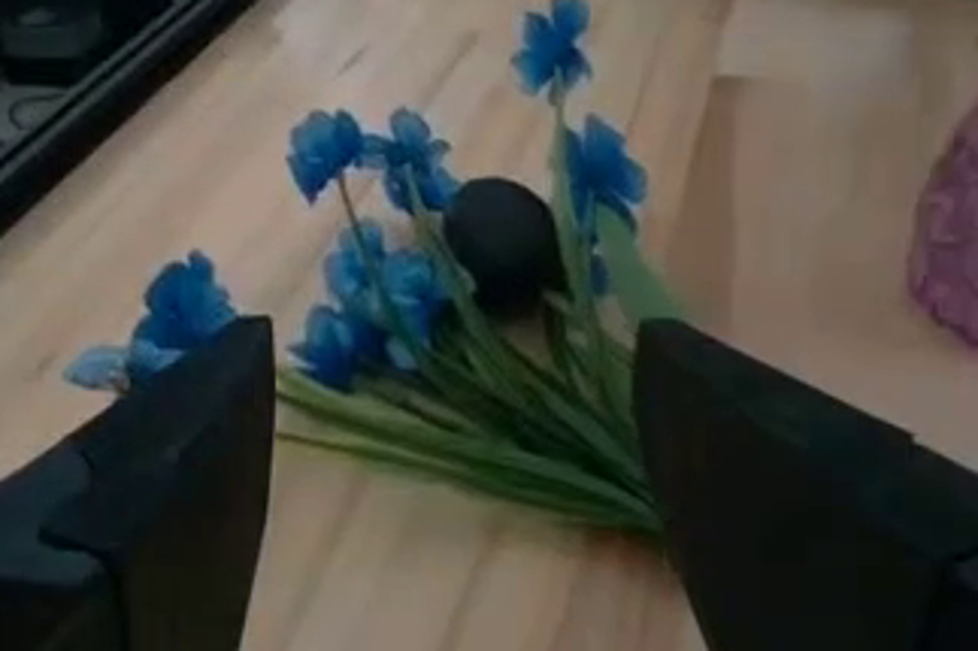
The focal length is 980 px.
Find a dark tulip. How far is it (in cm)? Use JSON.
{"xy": [504, 246], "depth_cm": 29.5}
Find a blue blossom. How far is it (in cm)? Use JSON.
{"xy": [328, 143], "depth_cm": 30.1}
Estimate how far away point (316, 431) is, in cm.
28.5
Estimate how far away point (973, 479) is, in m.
0.070
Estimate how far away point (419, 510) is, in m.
0.262
